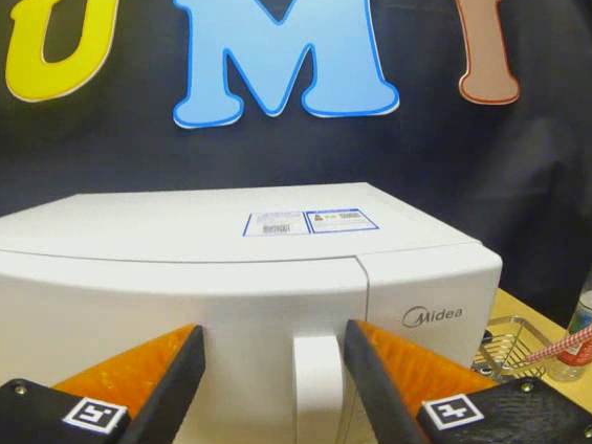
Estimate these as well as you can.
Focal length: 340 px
what's the real distance the microwave @ (182, 294) to the spot at (412, 395)
Report lengths in mm.
approx 99mm
what's the real distance the spot at (112, 47) to the spot at (525, 219)
Report lengths in mm.
approx 787mm
what's the real distance the spot at (346, 23) to the spot at (290, 320)
Report lengths in mm.
approx 494mm
what's the real distance the spot at (217, 0) to the spot at (241, 281)
Report lengths in mm.
approx 513mm
Between the spot at (112, 47) and the microwave @ (182, 294), which is further from where the shot was taken?
The spot at (112, 47), I'd say.
Estimate the camera's range to the spot at (346, 23). Report lengths in mm.
Depth: 433mm.
